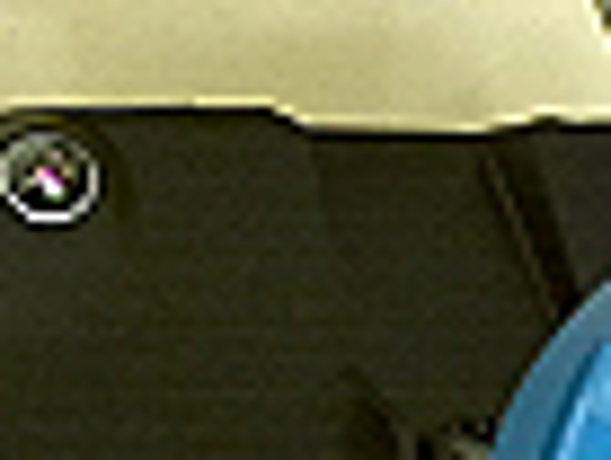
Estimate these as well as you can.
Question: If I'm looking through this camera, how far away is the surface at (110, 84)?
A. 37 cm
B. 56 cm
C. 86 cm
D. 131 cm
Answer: C

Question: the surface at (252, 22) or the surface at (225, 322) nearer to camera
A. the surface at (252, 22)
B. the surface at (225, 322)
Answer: B

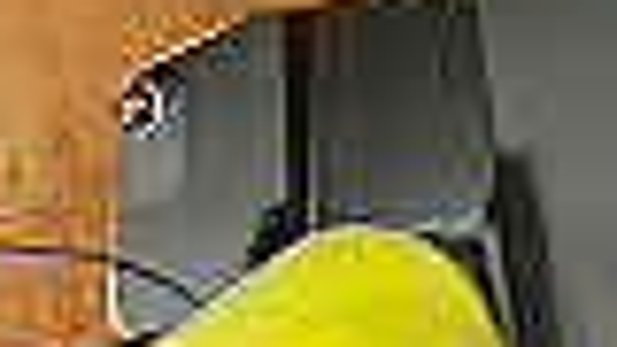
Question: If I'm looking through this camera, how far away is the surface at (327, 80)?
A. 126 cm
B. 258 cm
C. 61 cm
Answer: C

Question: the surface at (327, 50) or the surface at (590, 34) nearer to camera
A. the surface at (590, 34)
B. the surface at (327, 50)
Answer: A

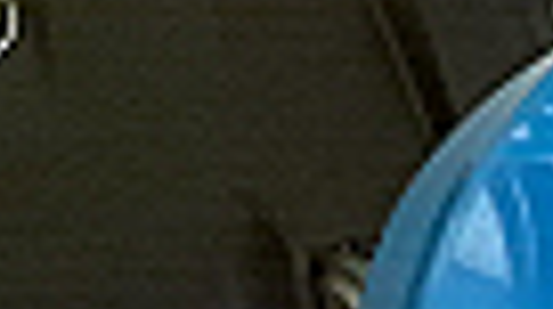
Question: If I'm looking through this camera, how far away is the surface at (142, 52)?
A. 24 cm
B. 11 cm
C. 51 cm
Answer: C

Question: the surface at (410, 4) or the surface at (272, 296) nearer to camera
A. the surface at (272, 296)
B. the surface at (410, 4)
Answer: A

